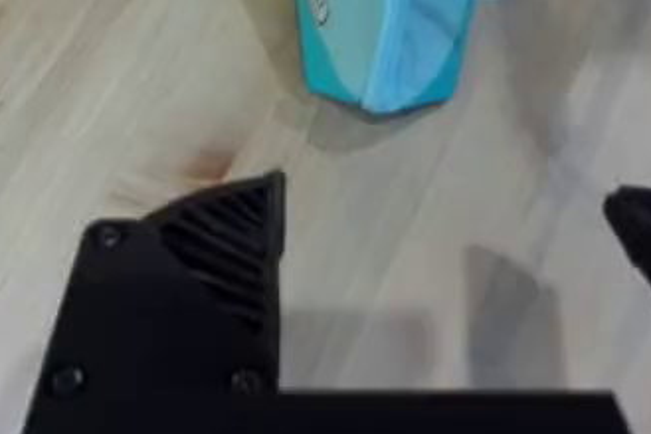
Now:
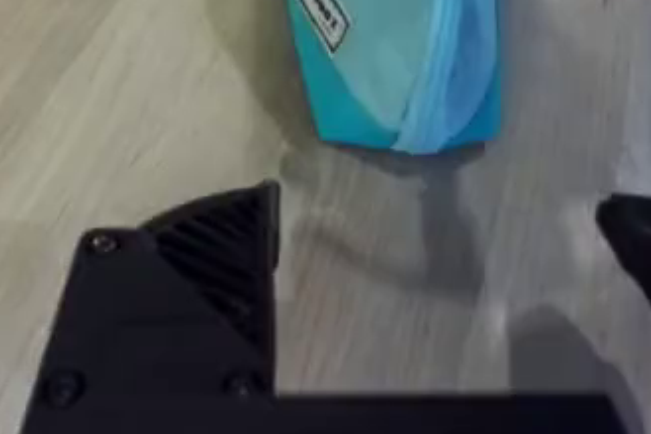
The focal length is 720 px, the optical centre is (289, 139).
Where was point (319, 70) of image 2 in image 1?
[311, 36]
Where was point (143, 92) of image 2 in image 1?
[176, 38]
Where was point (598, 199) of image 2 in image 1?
[528, 155]
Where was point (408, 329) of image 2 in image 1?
[351, 244]
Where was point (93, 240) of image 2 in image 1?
[100, 233]
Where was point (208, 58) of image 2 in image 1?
[230, 11]
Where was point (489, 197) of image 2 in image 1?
[437, 146]
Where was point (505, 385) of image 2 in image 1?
[414, 291]
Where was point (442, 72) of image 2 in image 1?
[390, 65]
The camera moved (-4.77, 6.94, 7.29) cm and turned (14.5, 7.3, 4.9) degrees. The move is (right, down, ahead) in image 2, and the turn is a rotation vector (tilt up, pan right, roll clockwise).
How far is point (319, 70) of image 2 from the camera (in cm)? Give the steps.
In image 1: (311, 36)
Lens distortion: small
Without the rotation = (311, 36) rotated by (-14.5, -7.3, -4.9) degrees = (218, 222)
Shift in y = 222 − 70 = 152 px
Pixels from centre = 222 − 139 = 83 px
Depth = (focal length × move down − pixels from centre × move ahead) ÷ shift = (720 × 6.94 − 83 × 7.29) ÷ 152 = (4996.8 − 605.07) ÷ 152 = 4391.73 ÷ 152 = 28.9 cm
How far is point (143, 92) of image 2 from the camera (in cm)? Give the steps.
In image 1: (176, 38)
Lens distortion: small
Without the rotation = (176, 38) rotated by (-14.5, -7.3, -4.9) degrees = (79, 235)
Shift in y = 235 − 92 = 143 px
Pixels from centre = 235 − 139 = 96 px
Depth = (focal length × move down − pixels from centre × move ahead) ÷ shift = (720 × 6.94 − 96 × 7.29) ÷ 143 = (4996.8 − 699.84) ÷ 143 = 4296.96 ÷ 143 = 30.0 cm
